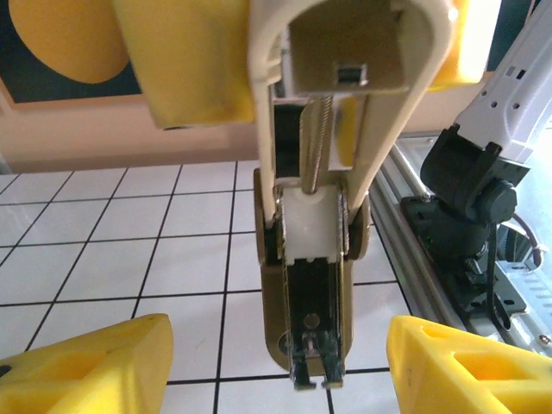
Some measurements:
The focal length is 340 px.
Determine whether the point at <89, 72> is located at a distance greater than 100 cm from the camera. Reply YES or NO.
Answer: NO
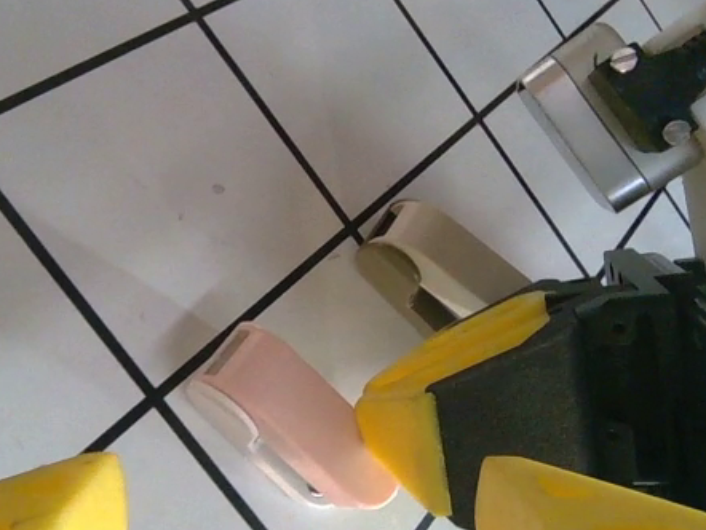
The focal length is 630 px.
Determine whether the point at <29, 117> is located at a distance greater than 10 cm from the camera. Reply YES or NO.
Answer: YES
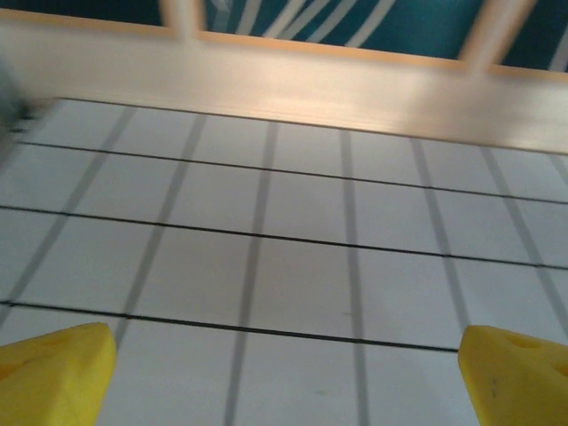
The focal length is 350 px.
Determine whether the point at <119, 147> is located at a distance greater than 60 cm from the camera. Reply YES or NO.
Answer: NO
